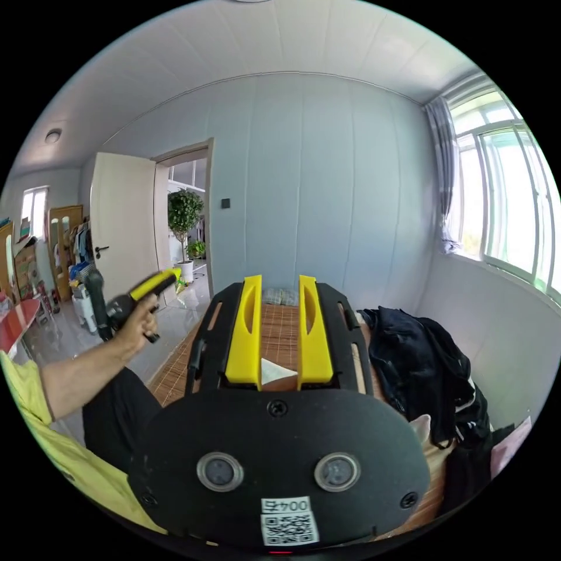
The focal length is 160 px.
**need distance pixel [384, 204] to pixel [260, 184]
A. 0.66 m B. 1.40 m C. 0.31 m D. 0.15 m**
B

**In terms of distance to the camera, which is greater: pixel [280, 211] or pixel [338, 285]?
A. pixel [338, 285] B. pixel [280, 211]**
A

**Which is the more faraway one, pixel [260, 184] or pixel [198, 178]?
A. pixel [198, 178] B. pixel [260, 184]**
A

